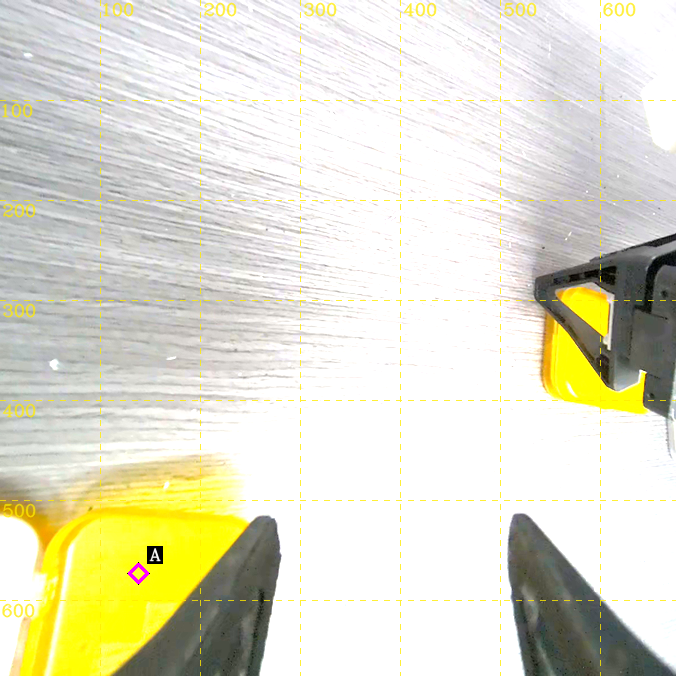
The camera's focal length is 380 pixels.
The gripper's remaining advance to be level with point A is 0.020 m.
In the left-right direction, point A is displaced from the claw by 0.087 m left.
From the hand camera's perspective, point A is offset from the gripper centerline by 0.046 m down.
